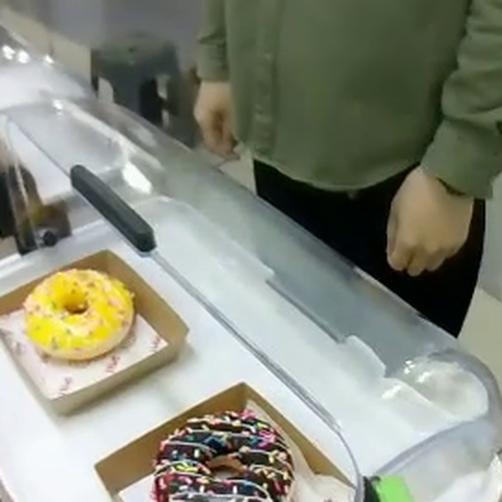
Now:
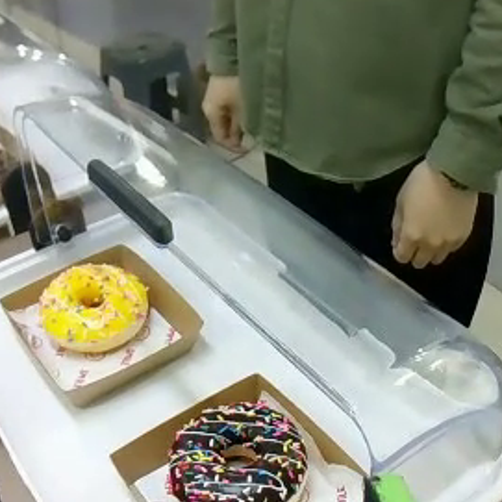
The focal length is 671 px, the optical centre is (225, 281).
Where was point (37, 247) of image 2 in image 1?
[22, 252]
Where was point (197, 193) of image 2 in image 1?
[183, 199]
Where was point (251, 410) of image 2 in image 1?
[236, 420]
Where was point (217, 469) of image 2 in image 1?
[202, 480]
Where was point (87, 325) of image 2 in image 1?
[72, 332]
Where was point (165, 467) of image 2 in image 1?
[150, 478]
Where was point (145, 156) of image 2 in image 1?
[131, 161]
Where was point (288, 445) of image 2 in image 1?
[274, 456]
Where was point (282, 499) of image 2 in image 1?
out of view
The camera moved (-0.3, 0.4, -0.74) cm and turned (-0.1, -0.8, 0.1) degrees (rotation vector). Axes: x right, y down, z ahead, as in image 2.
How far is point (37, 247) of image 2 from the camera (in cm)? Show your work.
Match in image 1: (22, 252)
Lens distortion: too large to triangulate
Depth ≈ 63.4 cm
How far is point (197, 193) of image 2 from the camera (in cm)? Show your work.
Match in image 1: (183, 199)
Lens distortion: small
With the camera's turn undone = (183, 199) rotated by (0.1, 0.8, -0.1) degrees = (192, 198)
Parallax in x = 192 - 197 = -5 px, too small to triangulate
Depth ≈ 56.1 cm
